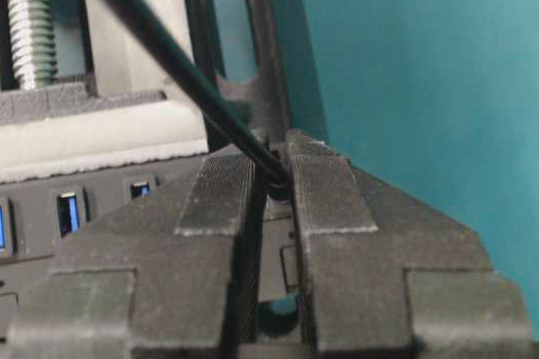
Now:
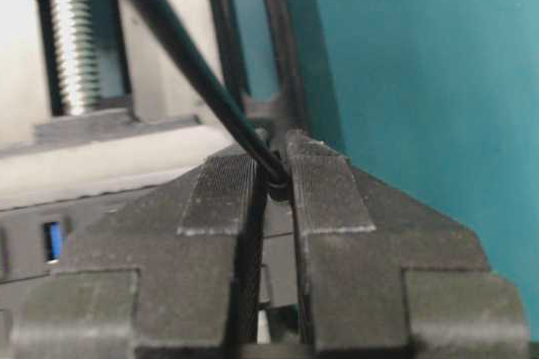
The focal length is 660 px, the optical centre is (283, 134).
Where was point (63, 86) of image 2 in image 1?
[15, 59]
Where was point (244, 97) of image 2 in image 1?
[218, 79]
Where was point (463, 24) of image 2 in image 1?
[454, 6]
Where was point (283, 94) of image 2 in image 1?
[261, 77]
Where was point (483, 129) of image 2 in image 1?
[475, 118]
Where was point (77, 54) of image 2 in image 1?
[31, 23]
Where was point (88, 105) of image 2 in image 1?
[42, 79]
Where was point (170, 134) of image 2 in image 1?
[130, 110]
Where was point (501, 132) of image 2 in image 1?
[495, 121]
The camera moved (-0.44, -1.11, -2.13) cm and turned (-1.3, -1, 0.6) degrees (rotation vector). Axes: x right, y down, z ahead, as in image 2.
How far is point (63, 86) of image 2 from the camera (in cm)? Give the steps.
Match in image 1: (15, 59)
Lens distortion: small
With the camera's turn undone = (15, 59) rotated by (1.3, 1, -0.6) degrees = (27, 47)
Parallax in y = 47 - 86 = -39 px
Pixels from centre = 47 - 134 = -87 px
Depth = (focal length × move down - pixels from centre × move ahead) / parallax = (660 × (-1.11) - (-87) × (-2.13)) / (-39) = (-732.6 - 185.31) / (-39) = -917.91 / (-39) = 23.5 cm
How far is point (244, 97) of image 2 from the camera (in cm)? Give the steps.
Match in image 1: (218, 79)
Lens distortion: small
With the camera's turn undone = (218, 79) rotated by (1.3, 1, -0.6) degrees = (229, 65)
Parallax in y = 65 - 97 = -32 px
Pixels from centre = 65 - 134 = -69 px
Depth = (focal length × move down - pixels from centre × move ahead) / parallax = (660 × (-1.11) - (-69) × (-2.13)) / (-32) = (-732.6 - 146.97) / (-32) = -879.57 / (-32) = 27.5 cm
